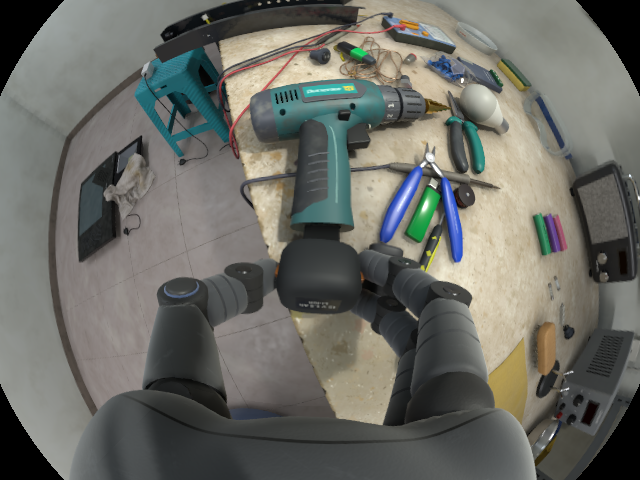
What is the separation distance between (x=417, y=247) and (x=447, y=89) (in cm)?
27.4

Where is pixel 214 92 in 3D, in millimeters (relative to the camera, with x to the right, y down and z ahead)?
(-642, -898, 955)

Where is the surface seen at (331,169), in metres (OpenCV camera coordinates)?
(0.009, -0.055, 0.160)

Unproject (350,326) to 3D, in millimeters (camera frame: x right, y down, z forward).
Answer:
(28, 80, 184)

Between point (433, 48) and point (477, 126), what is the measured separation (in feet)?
0.68

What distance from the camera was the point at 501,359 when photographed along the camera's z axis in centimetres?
17.6

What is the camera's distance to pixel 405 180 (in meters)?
0.19

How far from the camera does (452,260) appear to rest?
0.19 m

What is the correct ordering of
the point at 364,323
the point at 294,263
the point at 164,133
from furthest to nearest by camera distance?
the point at 164,133 > the point at 364,323 > the point at 294,263

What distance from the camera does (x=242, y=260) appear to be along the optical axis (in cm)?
81.6

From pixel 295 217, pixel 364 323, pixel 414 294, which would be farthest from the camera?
pixel 364 323

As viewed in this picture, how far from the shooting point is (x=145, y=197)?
2.788ft

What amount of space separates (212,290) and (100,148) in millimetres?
2029

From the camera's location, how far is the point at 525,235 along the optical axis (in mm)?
202

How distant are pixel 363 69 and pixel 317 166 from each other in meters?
0.21

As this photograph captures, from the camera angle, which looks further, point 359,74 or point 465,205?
point 359,74

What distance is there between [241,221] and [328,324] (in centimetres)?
75.3

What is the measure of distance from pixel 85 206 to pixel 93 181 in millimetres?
176

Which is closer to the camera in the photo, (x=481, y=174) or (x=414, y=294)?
(x=414, y=294)

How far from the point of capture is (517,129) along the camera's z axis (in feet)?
0.77

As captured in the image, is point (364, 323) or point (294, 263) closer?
point (294, 263)

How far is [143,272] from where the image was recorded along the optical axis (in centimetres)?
79.3

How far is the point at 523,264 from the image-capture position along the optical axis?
0.642 ft
